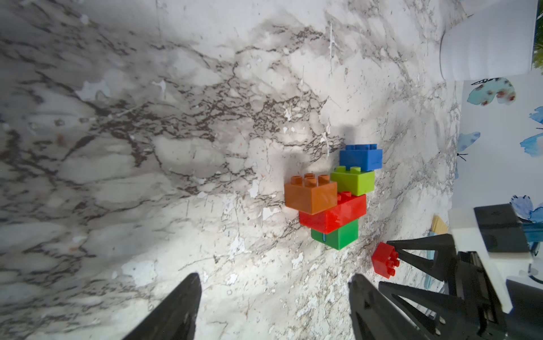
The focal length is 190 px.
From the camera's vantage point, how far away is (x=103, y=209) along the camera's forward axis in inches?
3.88

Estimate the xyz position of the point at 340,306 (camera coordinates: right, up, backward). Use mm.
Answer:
(84, -156, -240)

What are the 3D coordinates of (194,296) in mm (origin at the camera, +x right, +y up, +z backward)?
(-36, -53, -88)

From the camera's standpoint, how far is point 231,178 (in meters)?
0.139

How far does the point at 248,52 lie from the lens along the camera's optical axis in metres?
0.139

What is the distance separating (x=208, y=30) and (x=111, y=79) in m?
0.063

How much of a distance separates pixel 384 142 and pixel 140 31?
11.40 inches

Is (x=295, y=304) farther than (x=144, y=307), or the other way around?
(x=295, y=304)

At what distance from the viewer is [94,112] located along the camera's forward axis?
0.094 metres

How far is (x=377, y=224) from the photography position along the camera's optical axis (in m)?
0.282

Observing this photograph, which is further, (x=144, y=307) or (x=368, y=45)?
(x=368, y=45)

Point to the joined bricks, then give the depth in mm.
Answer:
(332, 212), 156 mm

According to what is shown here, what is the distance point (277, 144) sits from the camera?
16.2 centimetres

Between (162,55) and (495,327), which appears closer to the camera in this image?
(162,55)

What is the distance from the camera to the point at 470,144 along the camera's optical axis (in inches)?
22.67

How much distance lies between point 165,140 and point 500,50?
52.4cm

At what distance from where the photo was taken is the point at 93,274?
9.8cm

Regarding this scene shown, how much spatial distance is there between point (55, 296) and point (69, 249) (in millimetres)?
21
